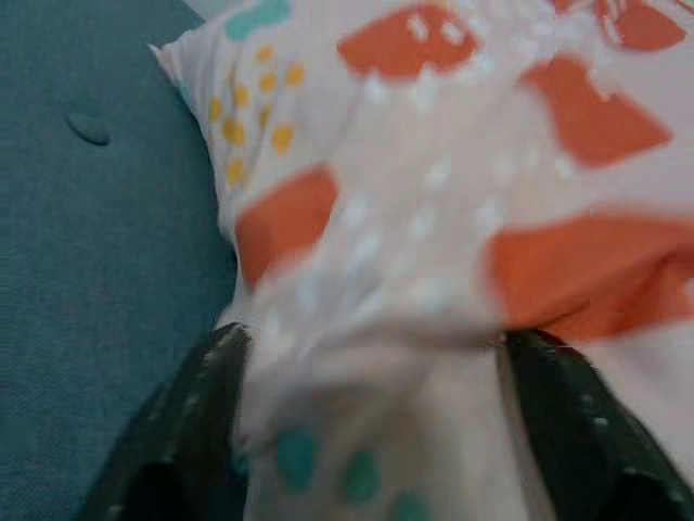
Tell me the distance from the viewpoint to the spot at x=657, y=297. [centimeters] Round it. 11
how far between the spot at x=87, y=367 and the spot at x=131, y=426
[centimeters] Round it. 9
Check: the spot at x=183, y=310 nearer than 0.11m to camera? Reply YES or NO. NO
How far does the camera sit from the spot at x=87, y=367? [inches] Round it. 6
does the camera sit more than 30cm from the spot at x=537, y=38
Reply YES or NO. NO
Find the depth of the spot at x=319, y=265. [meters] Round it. 0.11
